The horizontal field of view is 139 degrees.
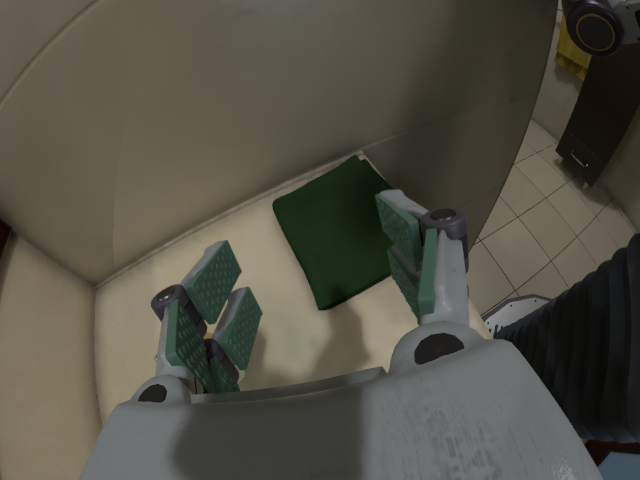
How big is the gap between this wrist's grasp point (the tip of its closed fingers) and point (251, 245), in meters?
0.201

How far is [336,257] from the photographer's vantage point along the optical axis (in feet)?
0.885

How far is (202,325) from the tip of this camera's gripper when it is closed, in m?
0.058

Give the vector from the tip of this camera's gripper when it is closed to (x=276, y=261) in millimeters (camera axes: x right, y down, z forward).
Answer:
(-46, 9, 166)

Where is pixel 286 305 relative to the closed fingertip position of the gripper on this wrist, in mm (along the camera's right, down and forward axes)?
(-31, 52, 135)

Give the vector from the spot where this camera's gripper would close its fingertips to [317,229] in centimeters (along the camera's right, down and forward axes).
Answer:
(0.1, -2.7, 16.3)

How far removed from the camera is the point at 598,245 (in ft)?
2.941

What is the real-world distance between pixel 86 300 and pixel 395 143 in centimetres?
56.1

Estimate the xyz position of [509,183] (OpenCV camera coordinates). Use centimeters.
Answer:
(110.5, -32.9, 123.4)

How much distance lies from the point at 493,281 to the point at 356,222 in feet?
3.459

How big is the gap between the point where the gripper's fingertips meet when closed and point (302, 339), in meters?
0.141

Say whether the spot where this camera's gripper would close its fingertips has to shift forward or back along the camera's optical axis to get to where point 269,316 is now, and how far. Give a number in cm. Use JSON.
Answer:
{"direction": "forward", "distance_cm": 13.4}

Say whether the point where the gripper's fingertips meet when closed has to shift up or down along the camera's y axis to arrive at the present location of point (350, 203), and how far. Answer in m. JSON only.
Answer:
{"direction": "up", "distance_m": 0.058}

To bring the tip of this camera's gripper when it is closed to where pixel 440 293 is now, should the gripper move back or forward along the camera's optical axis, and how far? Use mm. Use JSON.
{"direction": "back", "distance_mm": 77}

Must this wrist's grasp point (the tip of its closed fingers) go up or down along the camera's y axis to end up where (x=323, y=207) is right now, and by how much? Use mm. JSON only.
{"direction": "up", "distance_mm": 53}

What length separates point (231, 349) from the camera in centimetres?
10.4

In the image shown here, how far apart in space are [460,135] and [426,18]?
23.5 centimetres

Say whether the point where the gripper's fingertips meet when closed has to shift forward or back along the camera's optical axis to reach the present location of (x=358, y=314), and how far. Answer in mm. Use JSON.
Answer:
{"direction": "forward", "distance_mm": 116}

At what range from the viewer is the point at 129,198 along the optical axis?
262mm

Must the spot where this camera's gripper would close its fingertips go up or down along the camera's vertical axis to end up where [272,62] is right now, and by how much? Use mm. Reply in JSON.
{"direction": "up", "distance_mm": 190}
